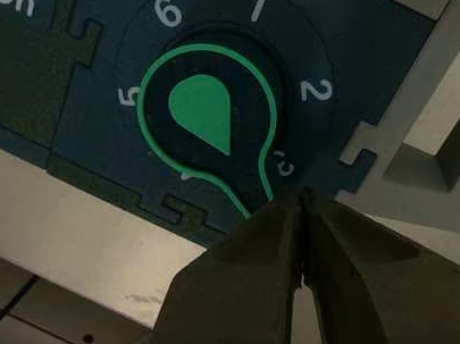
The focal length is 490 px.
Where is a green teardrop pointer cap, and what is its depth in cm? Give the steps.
Location: (209, 105)
Endpoints: (170, 115), (231, 115)
Span in pixels = 231 − 170 = 61 px
Physical span ≈ 1.7 cm
Distance = focal length × physical span ÷ span in pixels = 490 × 1.7 ÷ 61 = 13.7 cm
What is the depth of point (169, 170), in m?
0.17
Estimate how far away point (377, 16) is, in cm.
14.2
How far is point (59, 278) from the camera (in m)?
0.32
